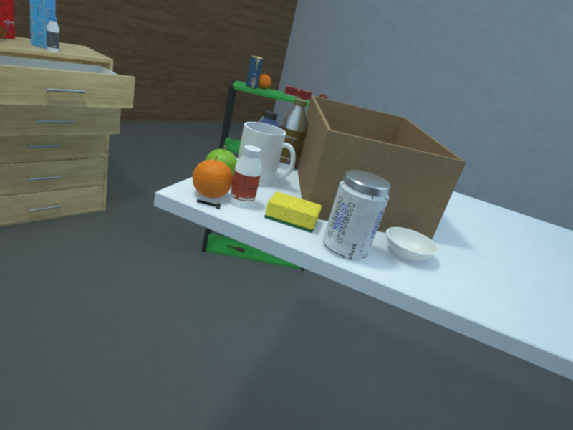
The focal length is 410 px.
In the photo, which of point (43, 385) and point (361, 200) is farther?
point (43, 385)

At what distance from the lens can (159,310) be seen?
5.344ft

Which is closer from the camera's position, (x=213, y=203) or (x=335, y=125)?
(x=213, y=203)

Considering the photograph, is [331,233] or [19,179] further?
[19,179]

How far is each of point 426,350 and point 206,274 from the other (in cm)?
104.8

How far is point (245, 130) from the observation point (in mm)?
829

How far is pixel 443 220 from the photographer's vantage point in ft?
3.088

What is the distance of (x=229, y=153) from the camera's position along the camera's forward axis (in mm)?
819

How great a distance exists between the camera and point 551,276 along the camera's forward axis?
0.793m

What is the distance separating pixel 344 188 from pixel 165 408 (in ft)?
3.278

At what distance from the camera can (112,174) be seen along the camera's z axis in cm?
267.0

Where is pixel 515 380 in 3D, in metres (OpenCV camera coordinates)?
(0.985, 0.710, 1.754)

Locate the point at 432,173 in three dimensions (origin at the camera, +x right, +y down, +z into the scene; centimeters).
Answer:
(26.7, -7.7, 74.7)

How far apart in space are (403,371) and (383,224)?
1.086 meters

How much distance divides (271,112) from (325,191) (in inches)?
11.65

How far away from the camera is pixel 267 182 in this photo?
86.3cm

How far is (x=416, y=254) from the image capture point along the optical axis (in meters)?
0.681
